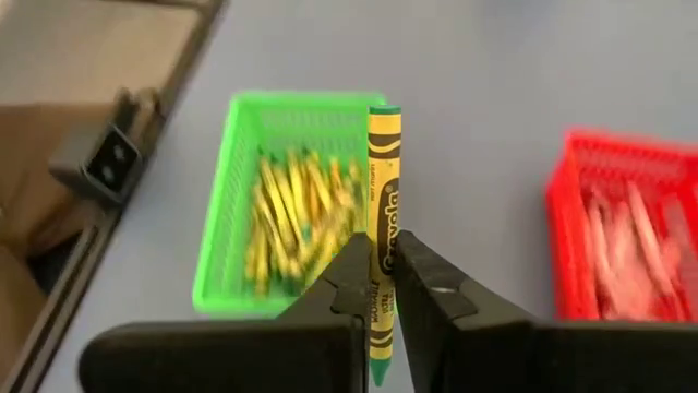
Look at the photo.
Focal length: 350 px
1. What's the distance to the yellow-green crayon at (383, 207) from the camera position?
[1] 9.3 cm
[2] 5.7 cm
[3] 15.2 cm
[1]
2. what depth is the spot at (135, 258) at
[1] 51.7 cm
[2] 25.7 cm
[2]
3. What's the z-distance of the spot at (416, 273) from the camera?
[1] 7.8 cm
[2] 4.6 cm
[1]
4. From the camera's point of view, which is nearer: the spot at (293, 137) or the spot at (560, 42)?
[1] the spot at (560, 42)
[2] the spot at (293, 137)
[2]
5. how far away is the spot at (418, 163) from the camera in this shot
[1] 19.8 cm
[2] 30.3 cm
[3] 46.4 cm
[2]
